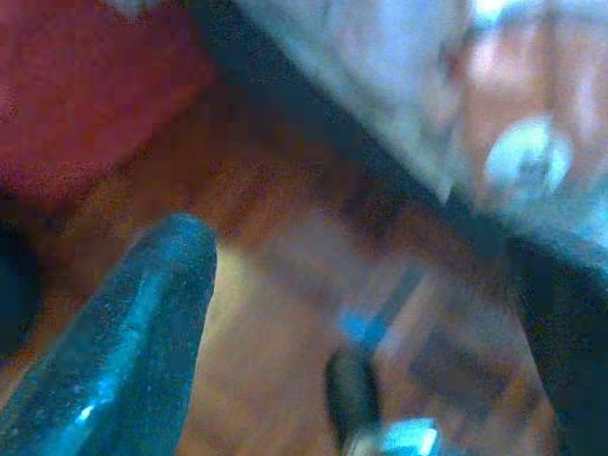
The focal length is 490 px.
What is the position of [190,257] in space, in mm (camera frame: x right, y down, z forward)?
(-19, 5, 83)

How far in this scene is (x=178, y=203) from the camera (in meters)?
0.70

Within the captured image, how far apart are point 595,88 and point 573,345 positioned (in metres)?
0.22

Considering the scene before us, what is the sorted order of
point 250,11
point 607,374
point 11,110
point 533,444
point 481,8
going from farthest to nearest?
1. point 533,444
2. point 11,110
3. point 250,11
4. point 481,8
5. point 607,374

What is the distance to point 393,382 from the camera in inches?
25.58

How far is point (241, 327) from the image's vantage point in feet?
2.18

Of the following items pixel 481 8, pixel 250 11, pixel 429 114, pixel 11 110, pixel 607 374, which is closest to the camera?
pixel 607 374

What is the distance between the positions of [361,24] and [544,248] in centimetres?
26.0

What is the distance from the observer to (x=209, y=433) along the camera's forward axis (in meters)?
0.64

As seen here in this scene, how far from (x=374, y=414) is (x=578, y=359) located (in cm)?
58.9

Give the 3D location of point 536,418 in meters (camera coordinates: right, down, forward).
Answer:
(0.315, 0.258, 0.640)

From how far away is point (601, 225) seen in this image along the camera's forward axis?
372 mm

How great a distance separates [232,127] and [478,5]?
51.7cm

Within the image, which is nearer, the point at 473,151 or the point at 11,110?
the point at 473,151

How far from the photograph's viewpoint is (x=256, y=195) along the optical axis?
0.70 metres

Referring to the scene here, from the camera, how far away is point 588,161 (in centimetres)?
26.5

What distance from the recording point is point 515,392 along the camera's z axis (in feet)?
2.12

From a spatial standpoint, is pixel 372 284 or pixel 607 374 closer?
pixel 607 374

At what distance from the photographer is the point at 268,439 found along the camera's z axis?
0.64m

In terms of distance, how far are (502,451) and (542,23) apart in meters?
0.58

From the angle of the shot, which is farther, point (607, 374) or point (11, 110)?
point (11, 110)

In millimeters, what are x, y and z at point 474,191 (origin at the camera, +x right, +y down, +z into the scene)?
(115, -25, 320)

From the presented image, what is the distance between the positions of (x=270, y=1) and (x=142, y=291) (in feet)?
1.10
